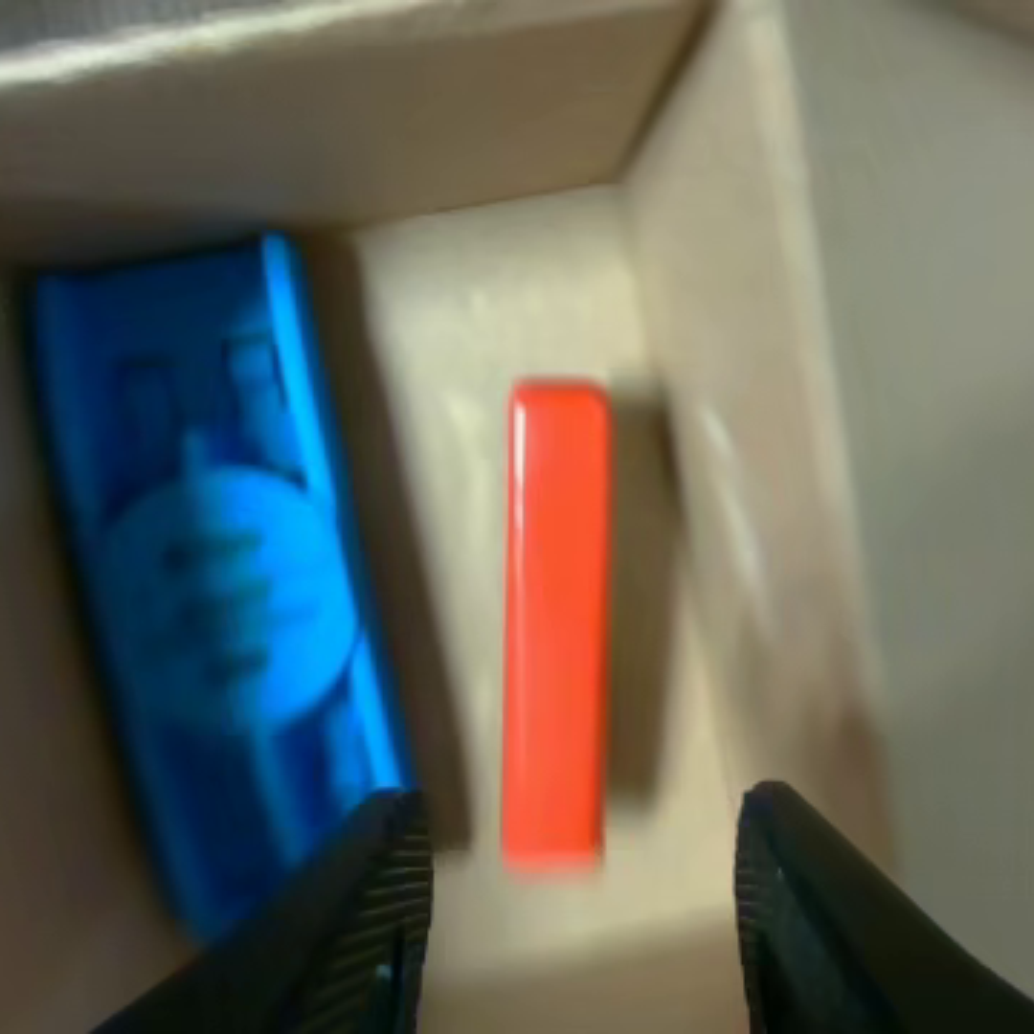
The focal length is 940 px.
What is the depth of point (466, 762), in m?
0.224
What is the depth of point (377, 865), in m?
0.077
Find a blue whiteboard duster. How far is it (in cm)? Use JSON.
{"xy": [176, 363], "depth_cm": 19.5}
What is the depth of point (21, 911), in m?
0.154
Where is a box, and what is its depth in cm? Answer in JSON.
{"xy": [719, 205], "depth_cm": 14.2}
